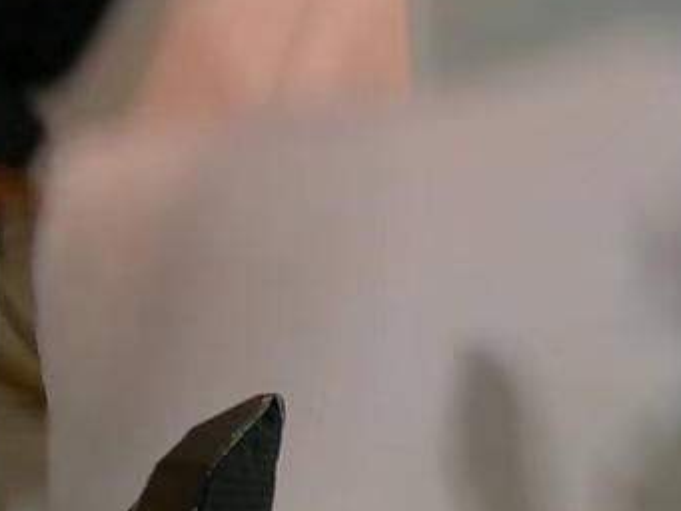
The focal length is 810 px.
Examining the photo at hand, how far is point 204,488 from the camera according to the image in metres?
0.08

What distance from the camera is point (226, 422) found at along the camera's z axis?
99mm

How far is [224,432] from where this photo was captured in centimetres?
9.5

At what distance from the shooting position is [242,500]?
0.299 feet

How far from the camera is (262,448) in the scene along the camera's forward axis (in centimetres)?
10.1

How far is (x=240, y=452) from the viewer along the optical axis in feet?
0.30
